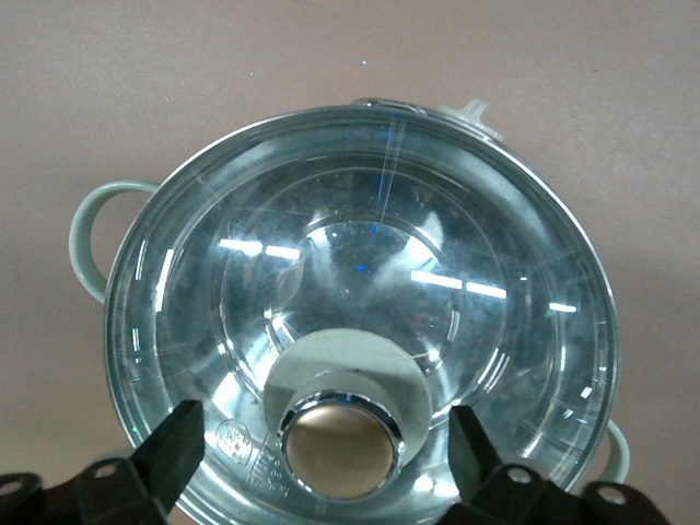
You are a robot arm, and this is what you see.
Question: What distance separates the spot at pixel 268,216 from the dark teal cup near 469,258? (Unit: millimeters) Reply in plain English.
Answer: This image doesn't seem to have a dark teal cup in it.

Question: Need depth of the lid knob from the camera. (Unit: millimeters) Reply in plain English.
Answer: It's 144 mm away.

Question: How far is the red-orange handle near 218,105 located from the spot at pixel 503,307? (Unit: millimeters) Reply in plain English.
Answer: I don't see any red-orange handle in this image.

